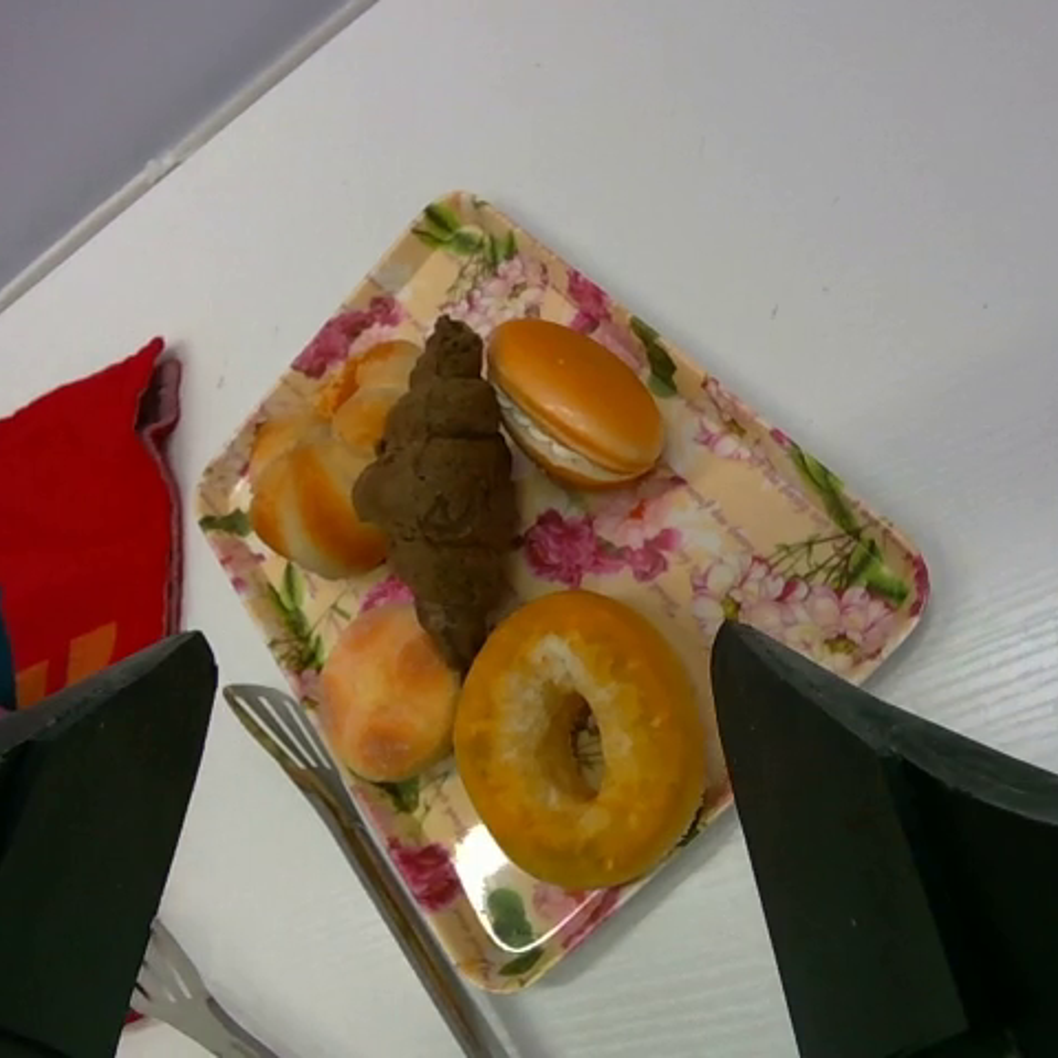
**Question:** Is the round golden-yellow bread at (567, 649) too wide for the robot's fingers, which open to 4 cm? (Y/N)
**Answer:** Y

**Question:** in the photo, does the thin metal utensil at (274, 717) have to go down or up to get to the plate at (743, 530)?
**Answer:** up

**Question:** Is the plate at (743, 530) found to the left or right of the thin metal utensil at (274, 717) in this wrist-cam image?
**Answer:** right

**Question:** In the photo, is the plate at (743, 530) right or left of the round golden-yellow bread at (567, 649)?
**Answer:** right

